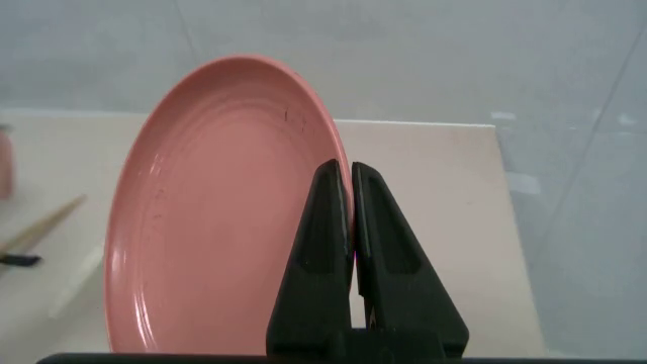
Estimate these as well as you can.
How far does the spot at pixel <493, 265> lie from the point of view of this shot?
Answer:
42.3 centimetres.
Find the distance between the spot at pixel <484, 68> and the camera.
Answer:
55.4 centimetres.
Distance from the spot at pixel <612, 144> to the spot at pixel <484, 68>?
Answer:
26.6 centimetres.
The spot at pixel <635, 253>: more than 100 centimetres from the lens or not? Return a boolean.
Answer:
False
